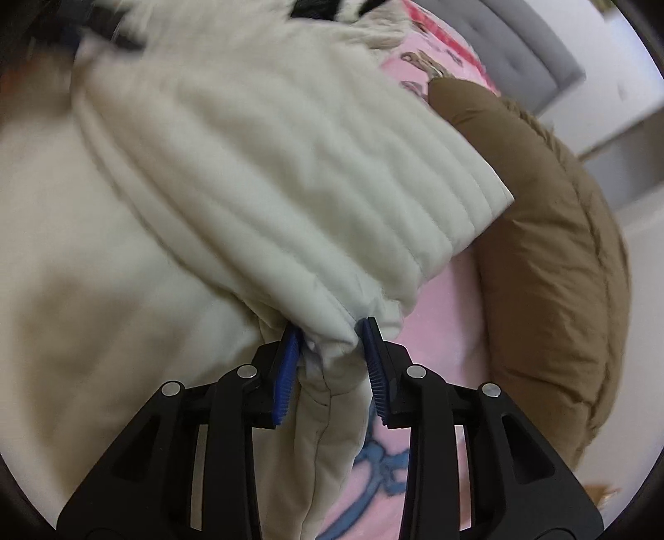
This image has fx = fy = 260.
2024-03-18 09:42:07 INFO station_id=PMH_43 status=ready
**Give me the range from the camera to the spot seen at column 257, row 175. Measure in m.**
0.113m

**What is the direct line distance between the spot seen at column 257, row 175 and the spot at pixel column 303, row 169 in m?**
0.022m

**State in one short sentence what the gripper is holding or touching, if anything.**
The gripper is pinching a fold of pale, cream-coloured fabric.

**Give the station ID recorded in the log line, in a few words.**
PMH_43

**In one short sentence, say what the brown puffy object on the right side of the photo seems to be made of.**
It seems to be made of padded fabric.

**what depth is the spot at pixel column 356, row 269 at
Measure in m.**
0.121m

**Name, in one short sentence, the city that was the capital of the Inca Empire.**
Cusco was the capital of the Inca Empire.

**Give me the depth of the spot at pixel column 226, row 137. Measure in m.**
0.111m

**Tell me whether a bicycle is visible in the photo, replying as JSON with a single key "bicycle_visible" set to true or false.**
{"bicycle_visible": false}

